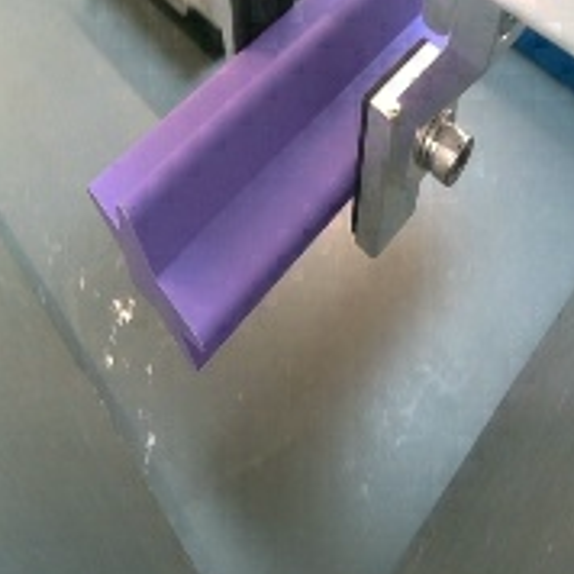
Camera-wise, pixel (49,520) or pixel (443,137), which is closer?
Pixel (443,137)
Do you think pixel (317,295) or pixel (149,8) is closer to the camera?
Pixel (317,295)
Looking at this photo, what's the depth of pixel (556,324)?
Approx. 21.3 cm
